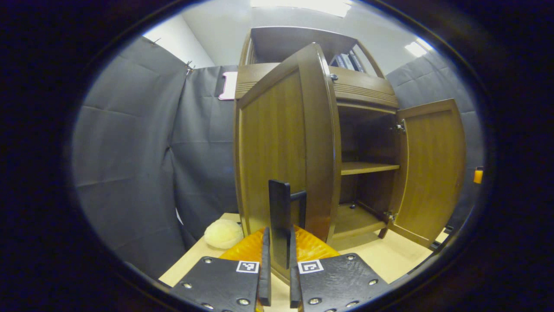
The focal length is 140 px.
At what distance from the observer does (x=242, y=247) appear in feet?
0.26

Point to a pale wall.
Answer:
(181, 39)
